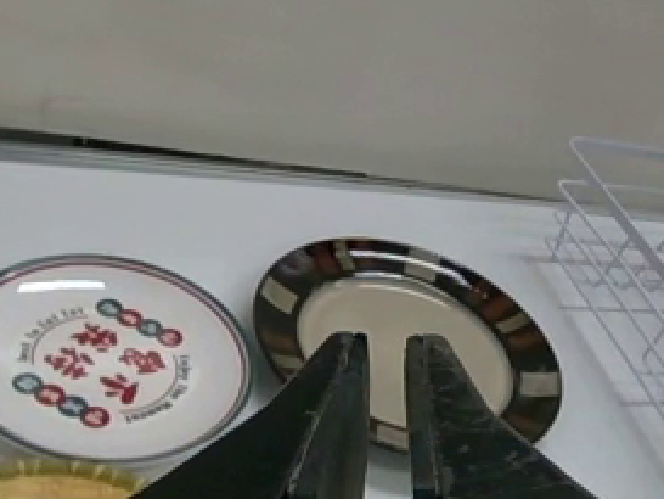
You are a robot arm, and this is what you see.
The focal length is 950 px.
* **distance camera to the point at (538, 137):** 36.7 inches.
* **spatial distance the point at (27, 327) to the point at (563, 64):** 21.5 inches.
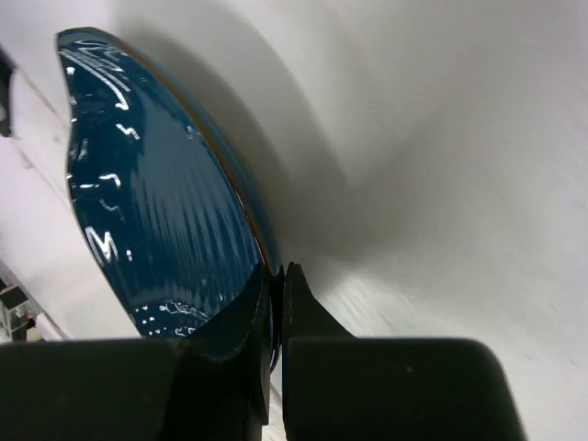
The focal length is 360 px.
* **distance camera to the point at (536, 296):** 4.3 inches.
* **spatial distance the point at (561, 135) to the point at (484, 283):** 2.0 inches.
